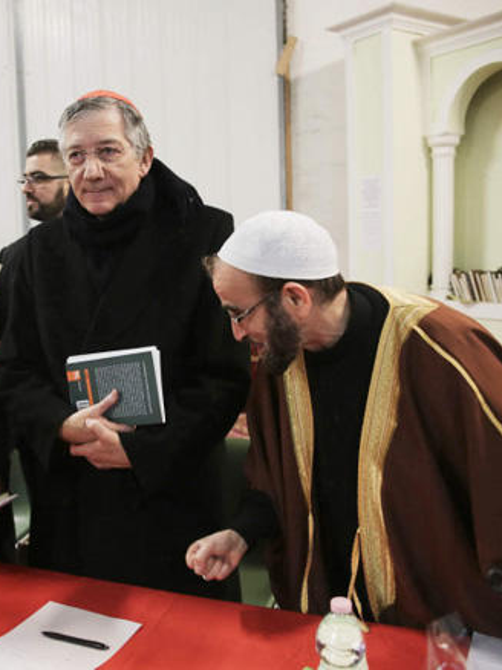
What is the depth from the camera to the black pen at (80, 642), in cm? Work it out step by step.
Edge pixels: (41, 633), (109, 648)
True size across the view ~ 14.6 cm
Size in the image = sqrt((109 - 41)**2 + (648 - 633)**2) = 70 px
Focal length ~ 720 px
Distance from the camera = focal length * true size / size in the image = 720 * 14.6 / 70 = 150.2 cm
